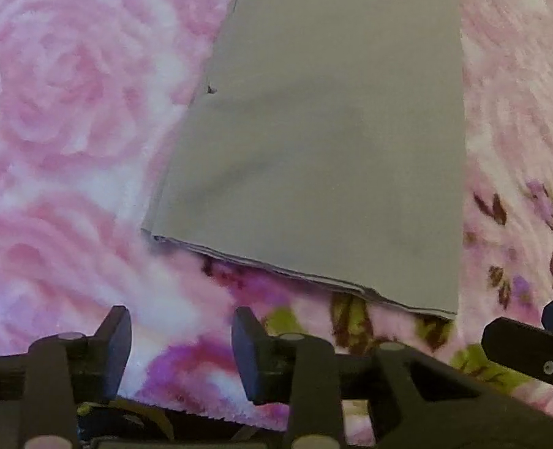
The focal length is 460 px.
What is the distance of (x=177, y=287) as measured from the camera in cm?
22.4

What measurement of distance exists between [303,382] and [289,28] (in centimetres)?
25.1

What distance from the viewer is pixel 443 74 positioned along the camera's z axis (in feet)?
1.00

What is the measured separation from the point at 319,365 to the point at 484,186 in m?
0.25

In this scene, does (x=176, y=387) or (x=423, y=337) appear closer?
(x=176, y=387)

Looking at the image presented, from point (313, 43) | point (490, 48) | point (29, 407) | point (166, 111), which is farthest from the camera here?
point (490, 48)

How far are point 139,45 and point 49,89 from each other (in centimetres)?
6.1

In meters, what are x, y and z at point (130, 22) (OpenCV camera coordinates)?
(-0.087, -0.127, 0.251)

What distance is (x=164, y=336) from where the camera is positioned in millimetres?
218

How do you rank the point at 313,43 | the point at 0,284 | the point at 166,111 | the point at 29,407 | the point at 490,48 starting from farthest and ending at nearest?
the point at 490,48
the point at 313,43
the point at 166,111
the point at 0,284
the point at 29,407

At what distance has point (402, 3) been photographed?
0.31 m

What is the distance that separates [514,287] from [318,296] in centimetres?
14.8

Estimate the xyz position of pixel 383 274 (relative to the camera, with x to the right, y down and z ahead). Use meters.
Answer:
(0.062, 0.028, 0.252)

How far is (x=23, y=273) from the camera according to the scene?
0.20 metres

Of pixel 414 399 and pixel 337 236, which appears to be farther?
pixel 337 236

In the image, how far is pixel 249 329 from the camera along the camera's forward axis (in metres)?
0.12

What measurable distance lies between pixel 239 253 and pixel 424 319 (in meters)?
0.12

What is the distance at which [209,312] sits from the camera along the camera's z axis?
225mm

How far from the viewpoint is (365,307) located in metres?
0.25

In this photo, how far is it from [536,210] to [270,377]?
0.951 ft

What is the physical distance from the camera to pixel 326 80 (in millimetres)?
276

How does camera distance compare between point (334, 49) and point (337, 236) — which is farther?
point (334, 49)

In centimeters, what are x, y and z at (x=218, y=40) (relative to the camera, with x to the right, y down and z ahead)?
(-3.3, -11.4, 26.3)
